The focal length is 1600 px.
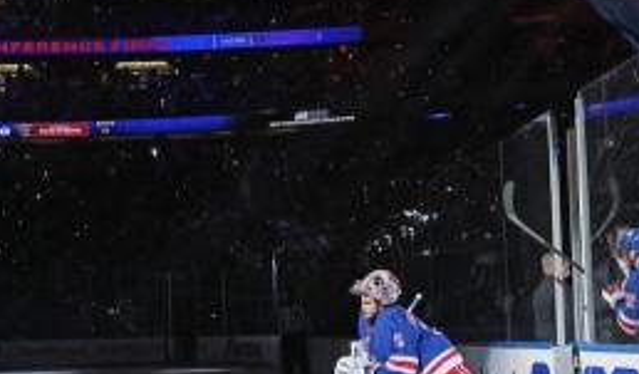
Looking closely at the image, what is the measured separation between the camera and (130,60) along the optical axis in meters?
53.2

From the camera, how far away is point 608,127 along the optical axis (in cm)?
1077

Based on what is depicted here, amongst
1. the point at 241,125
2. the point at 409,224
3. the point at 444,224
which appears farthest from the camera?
the point at 241,125

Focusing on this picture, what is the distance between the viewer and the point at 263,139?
50.7 m

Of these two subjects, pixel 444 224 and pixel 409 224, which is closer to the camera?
pixel 444 224

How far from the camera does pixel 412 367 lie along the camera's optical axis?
11.2 meters

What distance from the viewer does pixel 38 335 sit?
42491mm

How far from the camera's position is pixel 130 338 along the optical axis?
4168cm

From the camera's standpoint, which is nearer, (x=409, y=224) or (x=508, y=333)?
(x=508, y=333)

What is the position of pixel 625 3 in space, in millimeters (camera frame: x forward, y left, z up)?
(10306, -1974, 1183)

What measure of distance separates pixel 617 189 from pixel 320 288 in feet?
58.1

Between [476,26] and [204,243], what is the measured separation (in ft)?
33.8

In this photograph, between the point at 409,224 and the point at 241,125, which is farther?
the point at 241,125

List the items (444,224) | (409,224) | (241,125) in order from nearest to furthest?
(444,224) → (409,224) → (241,125)

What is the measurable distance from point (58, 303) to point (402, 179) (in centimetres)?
997

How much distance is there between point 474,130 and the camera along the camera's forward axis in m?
43.3

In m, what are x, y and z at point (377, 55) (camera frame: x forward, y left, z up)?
(49.29, -1.80, 4.05)

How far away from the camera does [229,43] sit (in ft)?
166

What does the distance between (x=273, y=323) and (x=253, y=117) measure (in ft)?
43.0

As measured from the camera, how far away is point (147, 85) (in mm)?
50265

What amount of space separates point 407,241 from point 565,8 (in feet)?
83.7

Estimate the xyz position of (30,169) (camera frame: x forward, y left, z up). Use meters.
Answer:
(50.72, 9.16, 0.55)

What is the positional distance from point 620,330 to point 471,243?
4.63 meters
